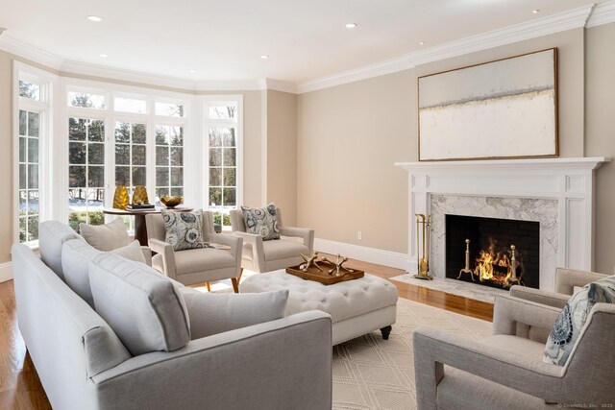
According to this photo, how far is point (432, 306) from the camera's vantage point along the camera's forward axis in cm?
399

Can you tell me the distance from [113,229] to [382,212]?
146 inches

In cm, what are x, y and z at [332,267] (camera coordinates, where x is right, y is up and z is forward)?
(21, -51, 342)

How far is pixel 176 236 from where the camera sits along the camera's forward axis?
4.12 m

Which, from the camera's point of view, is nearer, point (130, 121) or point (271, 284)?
point (271, 284)

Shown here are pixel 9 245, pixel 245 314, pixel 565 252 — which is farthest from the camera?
pixel 9 245

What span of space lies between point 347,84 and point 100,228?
4.37 meters

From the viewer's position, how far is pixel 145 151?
6.51 metres

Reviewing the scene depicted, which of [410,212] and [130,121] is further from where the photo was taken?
[130,121]

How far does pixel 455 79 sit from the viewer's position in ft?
16.1

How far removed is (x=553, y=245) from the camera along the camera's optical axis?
417 centimetres

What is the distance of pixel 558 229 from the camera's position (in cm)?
411

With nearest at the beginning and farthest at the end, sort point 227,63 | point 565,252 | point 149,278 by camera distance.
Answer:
point 149,278 → point 565,252 → point 227,63

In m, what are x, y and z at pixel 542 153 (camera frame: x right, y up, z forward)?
(2.37, 0.52, 4.20)

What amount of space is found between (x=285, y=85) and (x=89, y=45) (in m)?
2.97

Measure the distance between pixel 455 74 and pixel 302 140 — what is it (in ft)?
9.64

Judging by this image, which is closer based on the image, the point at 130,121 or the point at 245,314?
the point at 245,314

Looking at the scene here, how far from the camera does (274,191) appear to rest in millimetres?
6918

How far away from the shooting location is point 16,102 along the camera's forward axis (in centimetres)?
493

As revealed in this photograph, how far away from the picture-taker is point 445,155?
5016mm

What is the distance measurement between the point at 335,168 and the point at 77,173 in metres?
3.76

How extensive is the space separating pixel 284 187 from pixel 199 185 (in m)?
1.42

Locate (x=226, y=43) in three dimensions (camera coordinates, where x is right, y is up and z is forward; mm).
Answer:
(-967, 1923, 4969)
